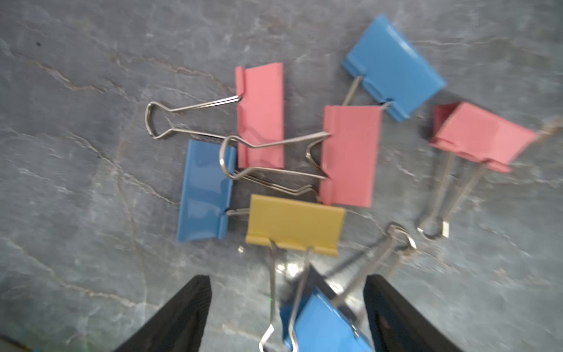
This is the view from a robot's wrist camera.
How far to the left or right of where the gripper is pointing is the pink clip at (x=472, y=132) (inches)? A rough figure will do. Number only. Use signs: + is left.

-4

distance from fingertips to the yellow clip at (x=302, y=225) (inches)? A rough figure will do. Number only.

1

How big a vertical shift, in the gripper's own frame, aims the gripper at the pink clip at (x=472, y=132) (inches)? A rough figure will do. Number only. Use signs: + is down.

-2

What's the forward offset of the pink clip at (x=472, y=132) from the fingertips along the tool axis (inches)? A rough figure will do. Number only.

2

